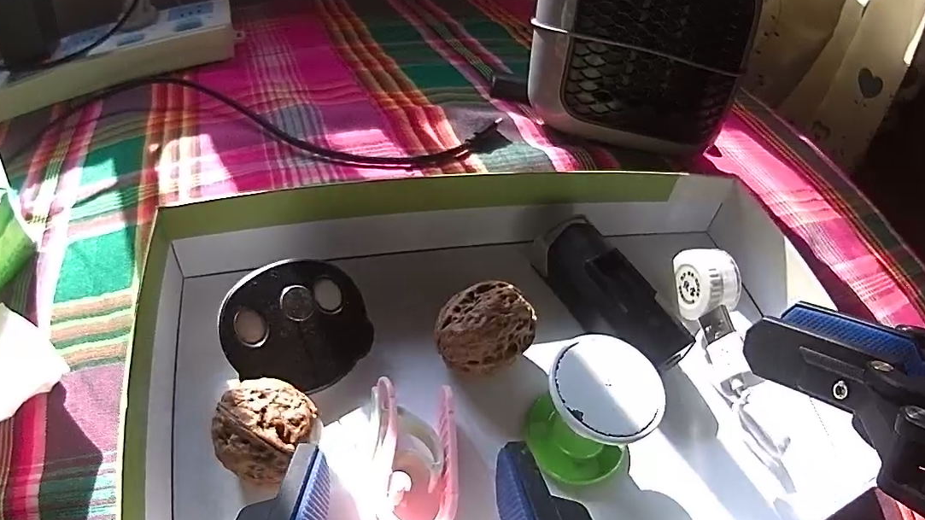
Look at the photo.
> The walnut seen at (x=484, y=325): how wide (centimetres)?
Width-wise, the walnut seen at (x=484, y=325) comes in at 3.1 centimetres.
